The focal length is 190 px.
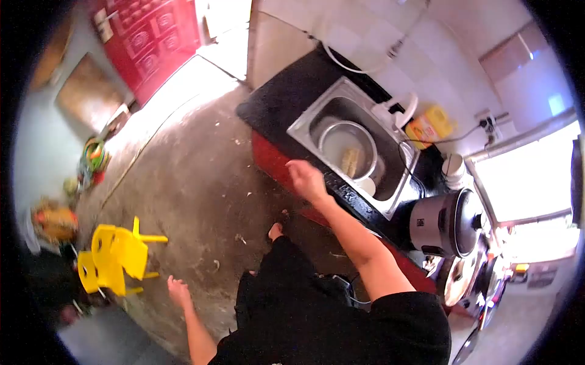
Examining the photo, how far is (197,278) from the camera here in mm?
1039

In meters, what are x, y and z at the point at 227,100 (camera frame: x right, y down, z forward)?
(-0.570, -0.641, 1.303)

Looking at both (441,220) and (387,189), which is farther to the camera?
(387,189)

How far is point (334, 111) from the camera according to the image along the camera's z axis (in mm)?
856

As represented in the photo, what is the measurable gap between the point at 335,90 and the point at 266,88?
0.285m

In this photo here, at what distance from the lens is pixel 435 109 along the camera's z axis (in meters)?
0.583

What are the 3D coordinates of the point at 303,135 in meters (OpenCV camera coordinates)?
(0.013, -0.161, 0.654)

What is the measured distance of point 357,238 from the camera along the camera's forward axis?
1.287 ft

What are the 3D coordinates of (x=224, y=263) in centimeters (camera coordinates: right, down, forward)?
(-51.3, 56.4, 111.1)

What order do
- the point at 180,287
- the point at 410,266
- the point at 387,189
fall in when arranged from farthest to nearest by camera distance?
the point at 387,189, the point at 410,266, the point at 180,287

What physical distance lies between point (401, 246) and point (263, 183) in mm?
950

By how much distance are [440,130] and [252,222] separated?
120.3 centimetres

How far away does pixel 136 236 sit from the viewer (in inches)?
31.36

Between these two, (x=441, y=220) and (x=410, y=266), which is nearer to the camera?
(x=441, y=220)

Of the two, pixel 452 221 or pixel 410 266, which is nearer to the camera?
pixel 452 221

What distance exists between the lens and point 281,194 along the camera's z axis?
1.268 m

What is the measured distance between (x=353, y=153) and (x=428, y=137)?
366mm

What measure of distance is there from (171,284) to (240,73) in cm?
148.3

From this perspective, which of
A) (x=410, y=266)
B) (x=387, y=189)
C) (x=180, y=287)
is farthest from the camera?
(x=387, y=189)

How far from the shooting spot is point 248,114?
2.054 ft

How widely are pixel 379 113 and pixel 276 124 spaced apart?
430 mm

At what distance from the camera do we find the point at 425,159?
0.753 m

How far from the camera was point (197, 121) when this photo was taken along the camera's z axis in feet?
4.031
